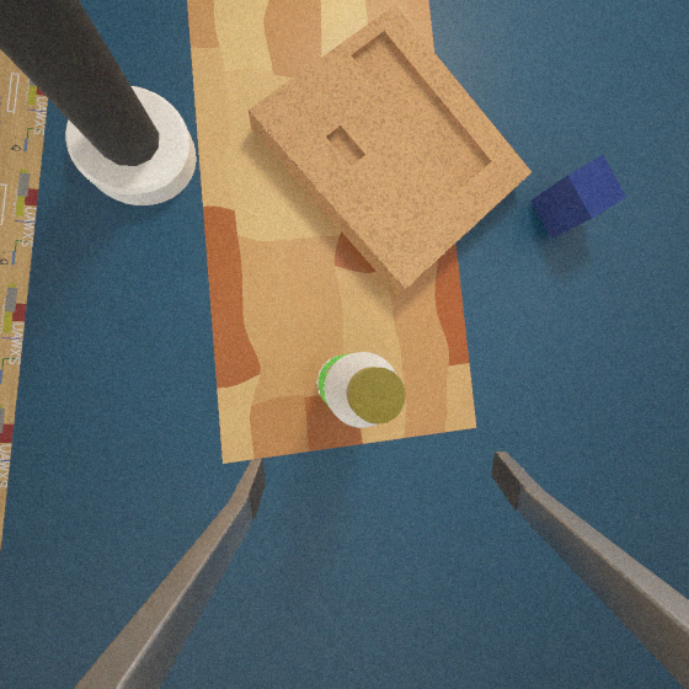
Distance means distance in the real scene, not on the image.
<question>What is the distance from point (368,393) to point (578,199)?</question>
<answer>roughly 11.0 inches</answer>
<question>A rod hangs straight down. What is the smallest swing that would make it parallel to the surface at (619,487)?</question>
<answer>roughly 90 degrees</answer>
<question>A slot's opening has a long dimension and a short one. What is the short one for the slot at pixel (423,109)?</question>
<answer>roughly 1.7 inches</answer>
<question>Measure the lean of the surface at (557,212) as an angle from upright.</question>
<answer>roughly 0 degrees</answer>
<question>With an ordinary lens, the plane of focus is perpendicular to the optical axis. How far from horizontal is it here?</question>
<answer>roughly 10 degrees</answer>
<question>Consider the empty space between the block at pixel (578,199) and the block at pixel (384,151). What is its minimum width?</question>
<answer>roughly 0.9 inches</answer>
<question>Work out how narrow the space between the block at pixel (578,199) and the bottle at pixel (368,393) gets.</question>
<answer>roughly 9.4 inches</answer>
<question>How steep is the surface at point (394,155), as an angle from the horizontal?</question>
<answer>roughly 0 degrees</answer>
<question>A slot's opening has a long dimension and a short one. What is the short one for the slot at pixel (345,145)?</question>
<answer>roughly 0.7 inches</answer>
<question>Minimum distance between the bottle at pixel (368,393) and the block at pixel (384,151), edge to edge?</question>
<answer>roughly 2.8 inches</answer>
